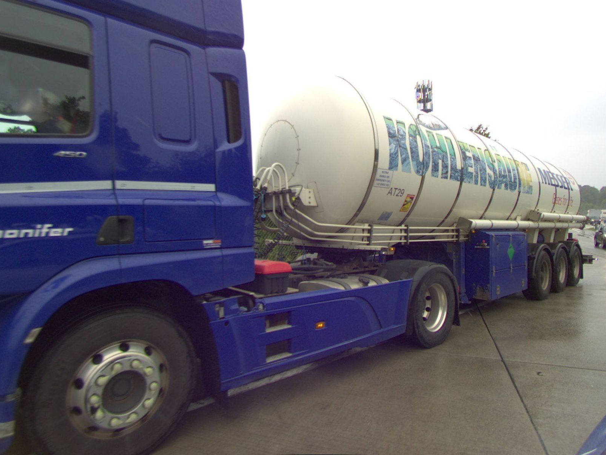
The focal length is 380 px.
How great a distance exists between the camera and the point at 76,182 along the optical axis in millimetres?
2205

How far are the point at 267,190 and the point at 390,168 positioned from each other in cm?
148

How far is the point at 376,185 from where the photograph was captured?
4363mm

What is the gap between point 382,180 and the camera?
4381 mm

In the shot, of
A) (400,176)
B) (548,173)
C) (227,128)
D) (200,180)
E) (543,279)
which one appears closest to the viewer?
(200,180)

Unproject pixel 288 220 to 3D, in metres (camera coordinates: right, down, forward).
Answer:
(-0.15, -0.07, 4.00)

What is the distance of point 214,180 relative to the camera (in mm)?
2767

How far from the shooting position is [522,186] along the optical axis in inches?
280

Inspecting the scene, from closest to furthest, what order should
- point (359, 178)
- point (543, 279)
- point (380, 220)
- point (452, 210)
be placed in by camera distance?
point (359, 178), point (380, 220), point (452, 210), point (543, 279)

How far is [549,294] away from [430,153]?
4.90m

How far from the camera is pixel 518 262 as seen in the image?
671 cm

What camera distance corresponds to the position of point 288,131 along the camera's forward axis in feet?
14.6

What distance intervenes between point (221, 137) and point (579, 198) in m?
10.8

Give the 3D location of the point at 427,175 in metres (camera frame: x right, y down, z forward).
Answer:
(1.67, -0.67, 4.96)

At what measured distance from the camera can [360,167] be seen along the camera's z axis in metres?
4.15

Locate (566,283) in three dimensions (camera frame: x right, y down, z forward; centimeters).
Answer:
(672, 138, 928)

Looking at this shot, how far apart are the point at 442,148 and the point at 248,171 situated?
329 centimetres

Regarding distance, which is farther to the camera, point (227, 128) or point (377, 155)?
point (377, 155)

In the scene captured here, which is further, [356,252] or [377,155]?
[356,252]

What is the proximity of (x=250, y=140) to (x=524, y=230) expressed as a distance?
776 centimetres

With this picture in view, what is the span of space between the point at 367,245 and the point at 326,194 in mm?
748

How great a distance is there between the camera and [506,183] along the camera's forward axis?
664 centimetres
